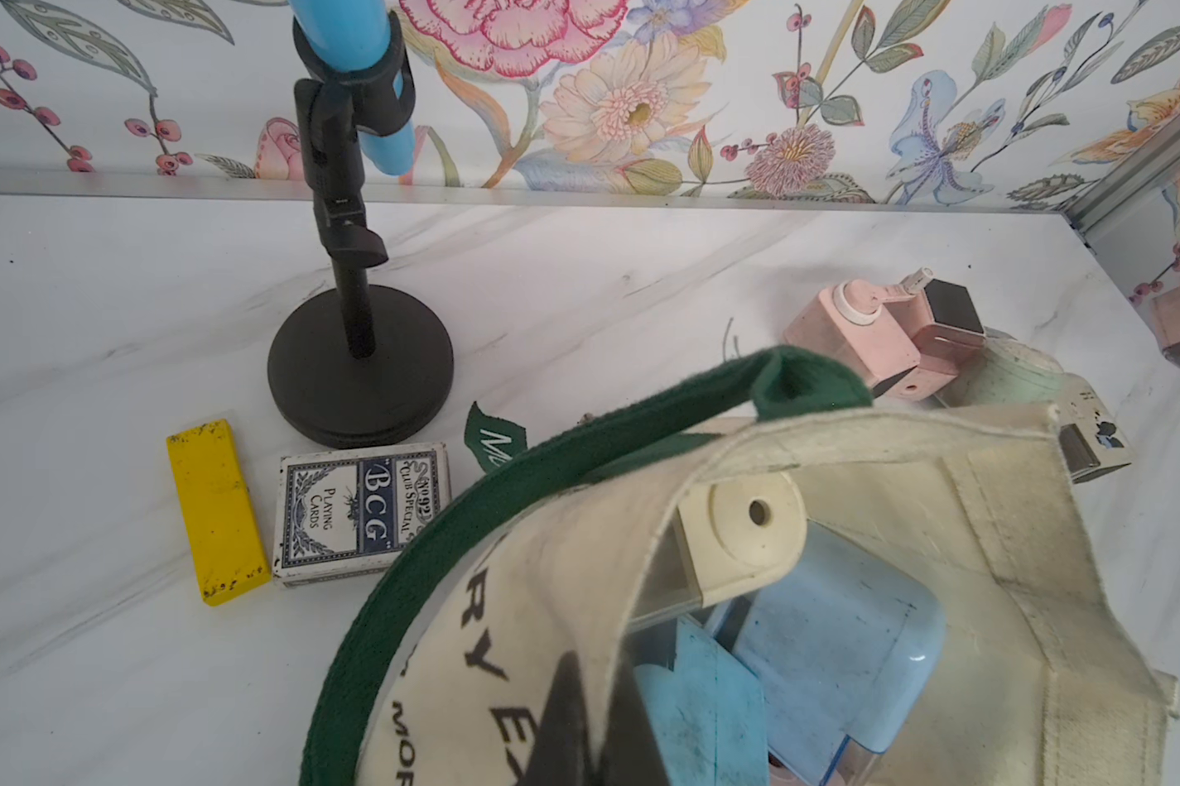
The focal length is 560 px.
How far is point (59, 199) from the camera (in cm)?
37.3
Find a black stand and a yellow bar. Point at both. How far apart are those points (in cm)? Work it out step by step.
Black stand: at (359, 353), depth ≈ 34.5 cm
Yellow bar: at (215, 505), depth ≈ 29.6 cm
Difference across the image ≈ 9.5 cm
Depth difference = 34.5 − 29.6 = 4.9 cm
Distance = √(difference across the image² + depth difference²) = √(9.5² + 4.9²) = 10.7 cm
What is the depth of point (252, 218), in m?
0.402
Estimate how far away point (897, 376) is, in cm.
39.9
